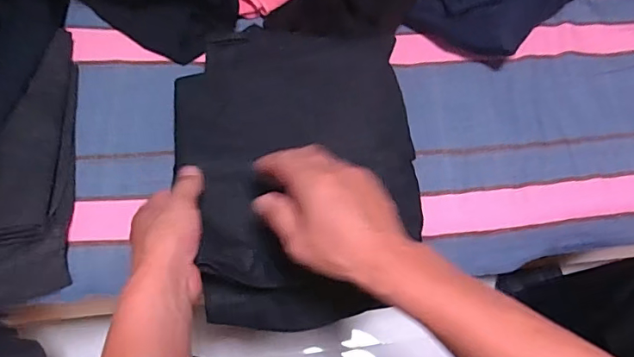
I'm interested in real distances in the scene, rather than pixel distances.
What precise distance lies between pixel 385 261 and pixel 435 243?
22.4 centimetres

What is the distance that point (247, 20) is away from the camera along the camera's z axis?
26.06 inches

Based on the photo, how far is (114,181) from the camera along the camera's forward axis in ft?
1.826

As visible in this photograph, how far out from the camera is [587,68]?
0.664 metres

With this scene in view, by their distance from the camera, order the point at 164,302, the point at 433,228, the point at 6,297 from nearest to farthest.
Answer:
the point at 164,302 < the point at 6,297 < the point at 433,228

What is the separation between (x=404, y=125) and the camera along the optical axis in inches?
22.30

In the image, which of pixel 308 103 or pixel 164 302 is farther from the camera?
pixel 308 103

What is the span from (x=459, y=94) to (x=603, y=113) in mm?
189

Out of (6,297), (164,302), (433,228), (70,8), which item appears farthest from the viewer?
(70,8)

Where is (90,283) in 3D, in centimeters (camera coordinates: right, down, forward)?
(-24.6, 11.4, 53.6)

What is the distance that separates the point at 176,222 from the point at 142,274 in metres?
0.056

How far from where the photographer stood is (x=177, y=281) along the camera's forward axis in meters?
0.394

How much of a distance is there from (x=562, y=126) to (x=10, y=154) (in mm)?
655

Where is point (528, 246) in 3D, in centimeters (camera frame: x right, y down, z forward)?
(26.3, 8.4, 61.2)

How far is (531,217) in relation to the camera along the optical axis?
1.934 ft

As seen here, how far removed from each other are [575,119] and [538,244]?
167 mm

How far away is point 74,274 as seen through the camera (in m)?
0.524

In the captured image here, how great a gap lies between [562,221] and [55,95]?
0.627 metres

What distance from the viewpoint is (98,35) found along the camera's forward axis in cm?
63.0

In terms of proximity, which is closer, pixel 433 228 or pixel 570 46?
pixel 433 228

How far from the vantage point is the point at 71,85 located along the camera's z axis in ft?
1.971

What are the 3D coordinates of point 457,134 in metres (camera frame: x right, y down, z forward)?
(0.174, -0.055, 0.609)
